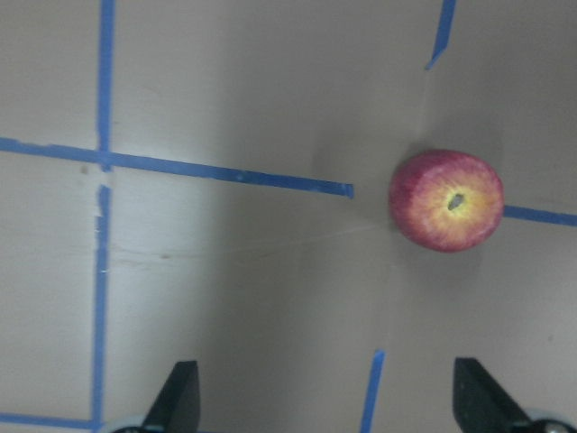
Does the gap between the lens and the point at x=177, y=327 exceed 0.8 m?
Nope
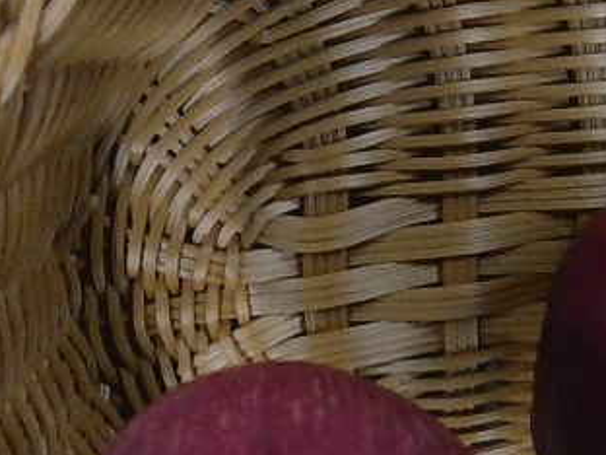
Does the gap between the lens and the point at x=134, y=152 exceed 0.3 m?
Nope
